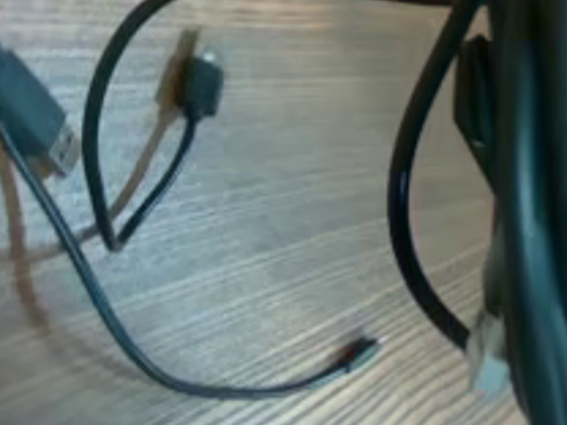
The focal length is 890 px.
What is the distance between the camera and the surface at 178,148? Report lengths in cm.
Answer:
30.6 cm.
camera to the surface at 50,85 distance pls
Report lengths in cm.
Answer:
26.7 cm.
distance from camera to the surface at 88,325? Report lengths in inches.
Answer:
10.8 in.
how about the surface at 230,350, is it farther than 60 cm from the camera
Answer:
No.
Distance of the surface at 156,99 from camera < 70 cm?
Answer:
Yes.
